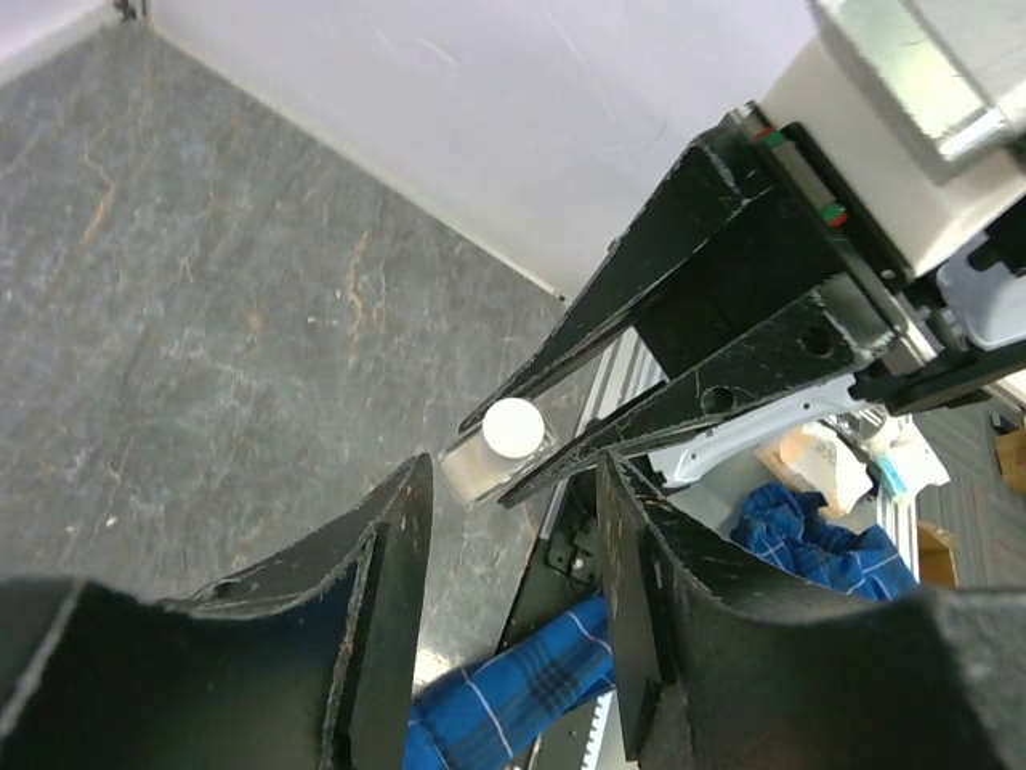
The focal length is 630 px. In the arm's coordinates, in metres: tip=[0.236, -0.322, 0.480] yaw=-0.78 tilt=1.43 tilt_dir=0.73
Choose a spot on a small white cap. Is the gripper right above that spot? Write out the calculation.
Small white cap: pixel (515, 424)
Going straight down, the gripper lands at: (285, 676)
Offset right in the picture ≈ 0.001 m
Offset up in the picture ≈ 0.012 m
Picture right, in the arm's axes = (cos(yaw), sin(yaw)) = (cos(-0.78), sin(-0.78)) = (0.711, -0.703)
Picture up, in the arm's axes = (-sin(yaw), cos(yaw)) = (0.703, 0.711)
Move = offset right * picture right + offset up * picture up = 0.001 * (0.711, -0.703) + 0.012 * (0.703, 0.711) = (0.009, 0.008) m
New position = tip + move = (0.236, -0.322) + (0.009, 0.008) = (0.245, -0.314) m
Distance to move = sqrt(0.009^2 + 0.008^2) = 0.012 m
Lined up (within 0.02 m)? 0.012 < 0.02, so yes
